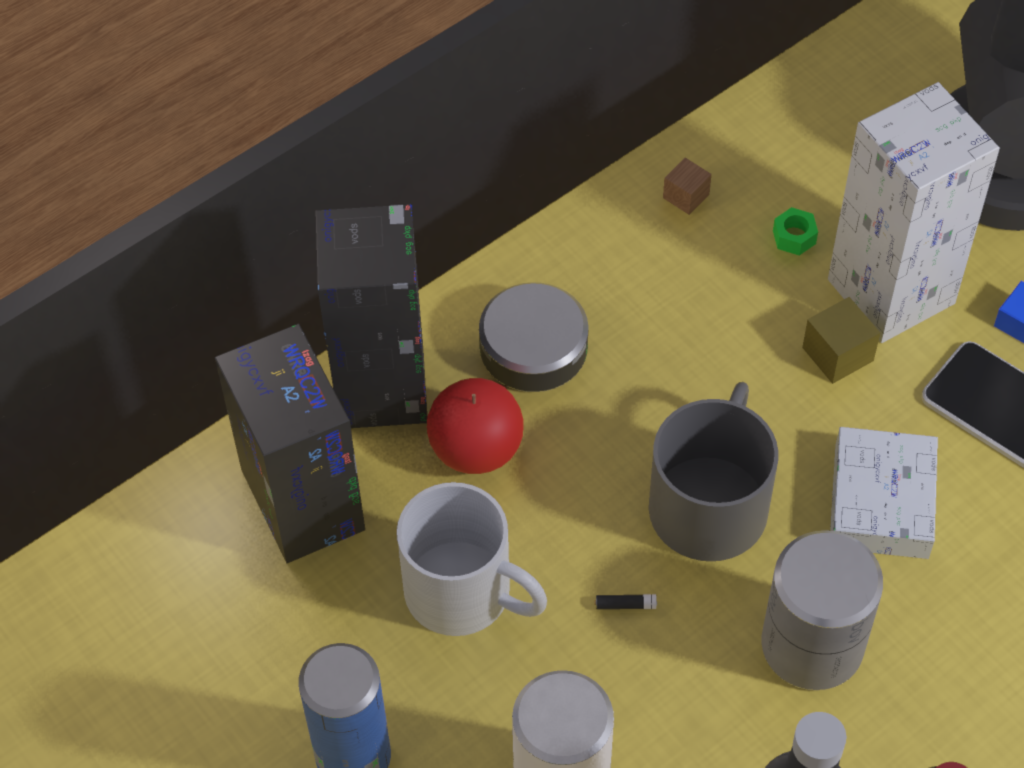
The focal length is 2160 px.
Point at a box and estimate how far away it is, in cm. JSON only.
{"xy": [885, 490], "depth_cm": 159.4}
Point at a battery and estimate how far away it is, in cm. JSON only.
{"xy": [626, 601], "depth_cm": 156.9}
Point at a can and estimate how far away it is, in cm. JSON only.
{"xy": [821, 609], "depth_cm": 145.3}
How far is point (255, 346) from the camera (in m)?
1.513
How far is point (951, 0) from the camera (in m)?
1.889
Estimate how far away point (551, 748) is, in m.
1.389
